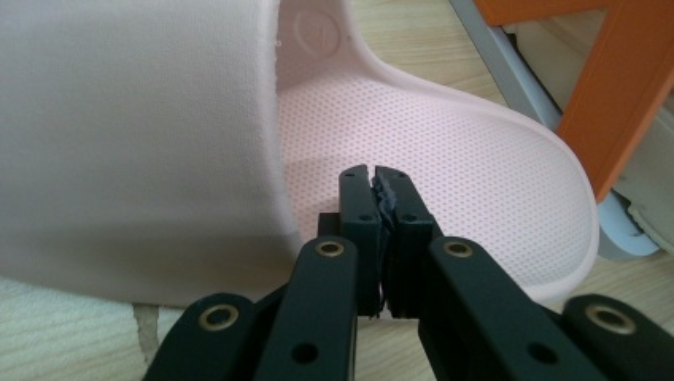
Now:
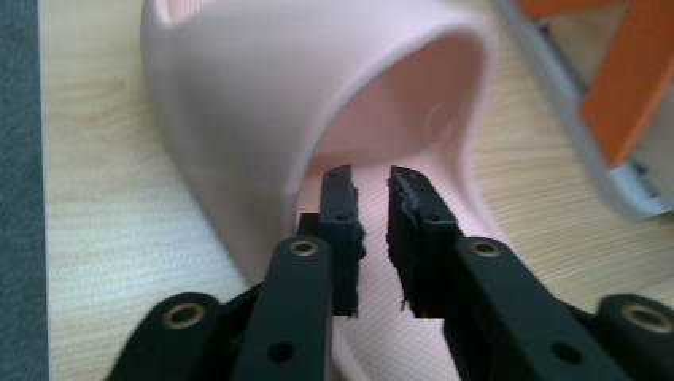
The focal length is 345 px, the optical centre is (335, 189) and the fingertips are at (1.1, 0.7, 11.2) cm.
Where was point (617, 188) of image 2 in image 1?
[601, 223]
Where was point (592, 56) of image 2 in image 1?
[567, 70]
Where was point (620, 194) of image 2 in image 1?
[604, 230]
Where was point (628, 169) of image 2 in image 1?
[610, 203]
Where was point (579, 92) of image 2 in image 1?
[555, 113]
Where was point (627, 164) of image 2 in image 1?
[609, 197]
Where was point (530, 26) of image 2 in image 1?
[494, 33]
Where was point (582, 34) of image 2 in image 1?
[555, 44]
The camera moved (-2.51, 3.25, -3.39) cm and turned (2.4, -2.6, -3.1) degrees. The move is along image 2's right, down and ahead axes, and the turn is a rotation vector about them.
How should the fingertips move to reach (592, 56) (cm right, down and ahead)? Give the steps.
In image 1: (567, 70)
Lens distortion: small
Corrected for the turn = (567, 70) rotated by (-2.4, 2.6, 3.1) degrees = (593, 96)
Shift in y = 96 − 56 = 40 px
Pixels from centre = 96 − 189 = -93 px
Depth = (focal length × move down − pixels from centre × move ahead) / shift = (345 × 3.25 − (-93) × (-3.39)) / 40 = (1121.25 − 315.27) / 40 = 805.98 / 40 = 20.1 cm
Right of the camera ≈ 15.1 cm
Down from the camera ≈ -7.9 cm
Offset = (right, down, depth) − fingertips = (15.1, -7.9, 20.1) − (1.1, 0.7, 11.2) = (14.0, -8.6, 8.9) cm
Between the fingers? no
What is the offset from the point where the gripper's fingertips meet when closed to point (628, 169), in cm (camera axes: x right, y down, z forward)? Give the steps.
In image 1: (610, 203)
Lens distortion: small
Corrected for the turn = (610, 203) rotated by (-2.4, 2.6, 3.1) degrees = (636, 234)
Shift in y = 234 − 169 = 65 px
Pixels from centre = 234 − 189 = 45 px
Depth = (focal length × move down − pixels from centre × move ahead) / shift = (345 × 3.25 − 45 × (-3.39)) / 65 = (1121.25 − (-152.55)) / 65 = 1273.8 / 65 = 19.6 cm
Right of the camera ≈ 16.9 cm
Down from the camera ≈ -1.2 cm
Offset = (right, down, depth) − fingertips = (16.9, -1.2, 19.6) − (1.1, 0.7, 11.2) = (15.8, -1.9, 8.4) cm
Between the fingers? no
